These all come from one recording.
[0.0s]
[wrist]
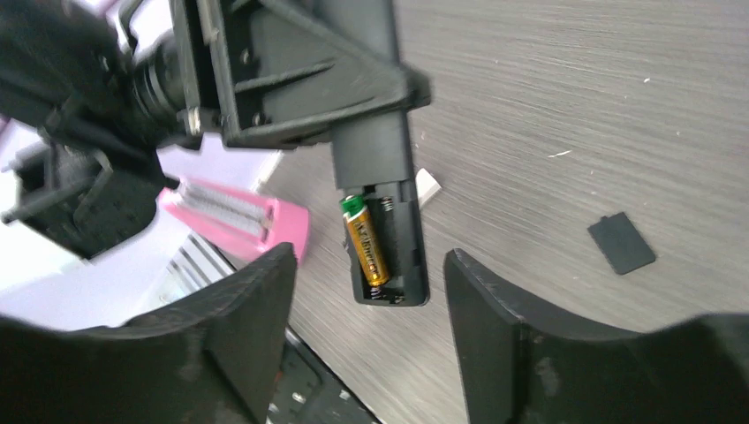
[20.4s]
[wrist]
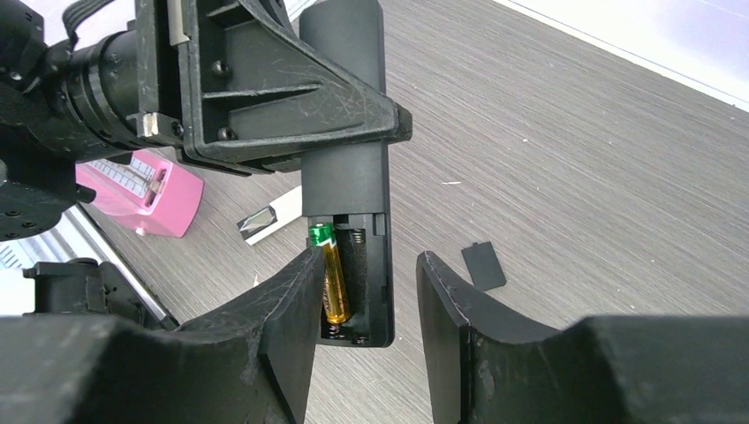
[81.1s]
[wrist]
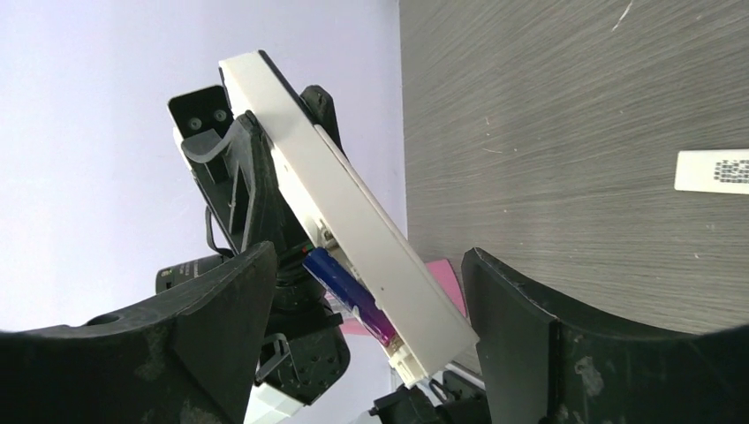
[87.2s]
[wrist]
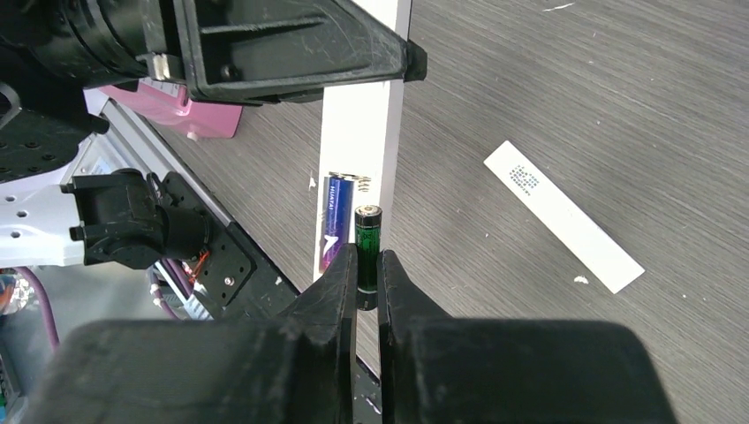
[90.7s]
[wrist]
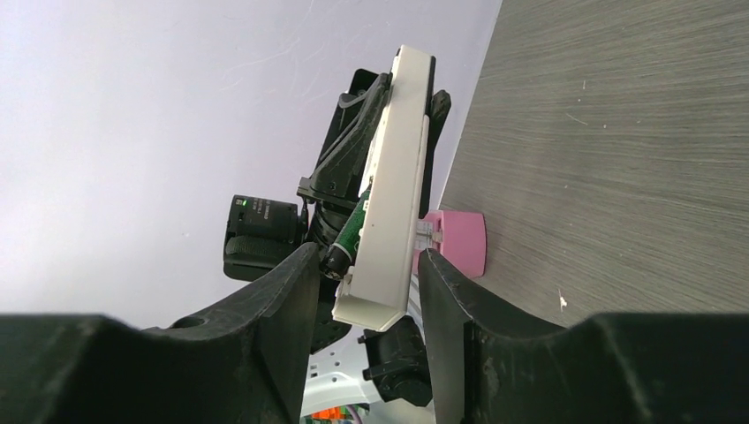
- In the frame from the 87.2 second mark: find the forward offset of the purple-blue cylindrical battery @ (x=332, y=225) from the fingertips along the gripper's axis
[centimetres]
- 2.0 cm.
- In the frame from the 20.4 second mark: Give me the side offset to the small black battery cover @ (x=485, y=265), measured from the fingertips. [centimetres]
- Right: 13.5 cm.
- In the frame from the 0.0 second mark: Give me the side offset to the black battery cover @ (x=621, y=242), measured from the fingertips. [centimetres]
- Right: 24.9 cm.
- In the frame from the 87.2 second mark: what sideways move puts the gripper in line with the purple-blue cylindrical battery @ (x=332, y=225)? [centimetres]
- Left: 1.6 cm.
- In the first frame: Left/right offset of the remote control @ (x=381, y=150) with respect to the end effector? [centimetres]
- Right: 0.5 cm.
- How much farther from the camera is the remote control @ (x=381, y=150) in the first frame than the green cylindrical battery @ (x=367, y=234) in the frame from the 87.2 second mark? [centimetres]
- 3.1 cm.
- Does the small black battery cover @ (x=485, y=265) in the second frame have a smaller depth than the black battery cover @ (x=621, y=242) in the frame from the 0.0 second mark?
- No.
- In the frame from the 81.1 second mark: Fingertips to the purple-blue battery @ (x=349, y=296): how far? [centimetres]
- 2.0 cm.
